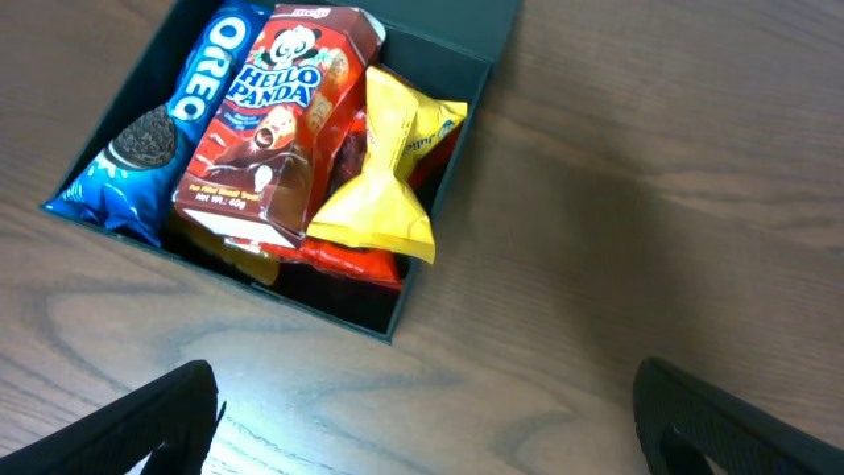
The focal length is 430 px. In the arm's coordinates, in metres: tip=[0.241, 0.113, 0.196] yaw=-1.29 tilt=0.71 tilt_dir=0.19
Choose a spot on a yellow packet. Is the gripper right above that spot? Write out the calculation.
Yellow packet: pixel (373, 217)
Going straight down, the gripper lands at: (396, 367)
Error right in the image ≈ -0.014 m
Error up in the image ≈ 0.073 m
Image right, in the arm's axes = (cos(yaw), sin(yaw)) = (cos(-1.29), sin(-1.29)) = (0.277, -0.961)
Image up, in the arm's axes = (-sin(yaw), cos(yaw)) = (0.961, 0.277)
Move = error right × image right + error up × image up = -0.014 × (0.277, -0.961) + 0.073 × (0.961, 0.277) = (0.066, 0.034) m
New position = tip + move = (0.241, 0.113) + (0.066, 0.034) = (0.307, 0.147) m
Distance to move = √(0.066² + 0.034²) = 0.074 m
Lined up (within 0.02 m)? 0.074 ≥ 0.02, so no
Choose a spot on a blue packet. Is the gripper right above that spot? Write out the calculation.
Blue packet: pixel (115, 197)
Going straight down, the gripper lands at: (396, 367)
Error right in the image ≈ -0.145 m
Error up in the image ≈ 0.082 m
Image right, in the arm's axes = (cos(yaw), sin(yaw)) = (cos(-1.29), sin(-1.29)) = (0.277, -0.961)
Image up, in the arm's axes = (-sin(yaw), cos(yaw)) = (0.961, 0.277)
Move = error right × image right + error up × image up = -0.145 × (0.277, -0.961) + 0.082 × (0.961, 0.277) = (0.039, 0.162) m
New position = tip + move = (0.241, 0.113) + (0.039, 0.162) = (0.280, 0.275) m
Distance to move = √(0.039² + 0.162²) = 0.167 m
Lined up (within 0.02 m)? 0.167 ≥ 0.02, so no
